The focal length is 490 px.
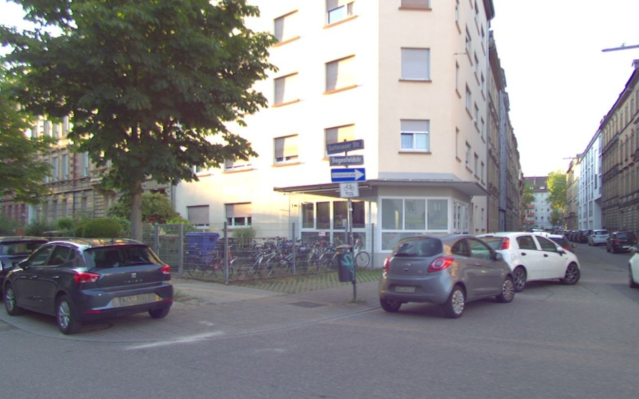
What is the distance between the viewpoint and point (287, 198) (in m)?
22.5

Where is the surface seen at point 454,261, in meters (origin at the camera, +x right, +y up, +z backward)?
(2.40, -1.07, -8.46)

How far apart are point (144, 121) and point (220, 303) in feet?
15.5

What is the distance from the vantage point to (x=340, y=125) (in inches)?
801

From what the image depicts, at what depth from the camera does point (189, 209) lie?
28.5 metres

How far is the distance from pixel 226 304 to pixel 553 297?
7.54 m

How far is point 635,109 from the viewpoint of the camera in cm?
4214

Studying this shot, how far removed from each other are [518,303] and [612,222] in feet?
180

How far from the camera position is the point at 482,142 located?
30.7 meters

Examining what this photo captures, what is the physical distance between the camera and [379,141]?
18.9m

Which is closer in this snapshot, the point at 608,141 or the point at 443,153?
the point at 443,153

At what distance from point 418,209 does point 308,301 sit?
359 inches

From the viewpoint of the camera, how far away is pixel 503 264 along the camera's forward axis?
1002cm

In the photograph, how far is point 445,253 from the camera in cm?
856

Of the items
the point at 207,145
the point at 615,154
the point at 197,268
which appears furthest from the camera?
the point at 615,154

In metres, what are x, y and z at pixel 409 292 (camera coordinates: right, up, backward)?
(1.59, -1.60, -8.48)

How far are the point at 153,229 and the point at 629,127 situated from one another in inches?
1838

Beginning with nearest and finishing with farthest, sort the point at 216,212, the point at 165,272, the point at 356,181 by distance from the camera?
the point at 165,272 → the point at 356,181 → the point at 216,212

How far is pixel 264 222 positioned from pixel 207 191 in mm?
5118

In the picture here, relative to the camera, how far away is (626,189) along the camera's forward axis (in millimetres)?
47386

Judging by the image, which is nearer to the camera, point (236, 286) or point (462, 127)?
point (236, 286)

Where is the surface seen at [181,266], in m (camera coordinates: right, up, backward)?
(-4.27, -2.05, -15.52)

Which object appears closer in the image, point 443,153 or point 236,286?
point 236,286
